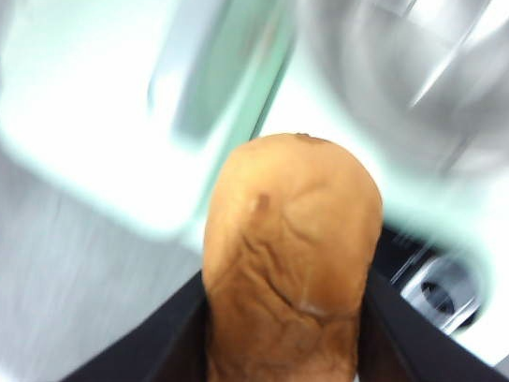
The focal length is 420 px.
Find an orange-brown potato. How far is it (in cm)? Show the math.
Pixel: (295, 219)
Edge pixels: (203, 266), (368, 266)
Span in pixels = 368 - 203 = 165 px
Physical span: about 3.9 cm
Distance from the camera = focal length * physical span / span in pixels = 420 * 3.9 / 165 = 9.9 cm
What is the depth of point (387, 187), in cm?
23.7
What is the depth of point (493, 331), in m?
0.224
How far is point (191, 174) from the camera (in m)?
0.236
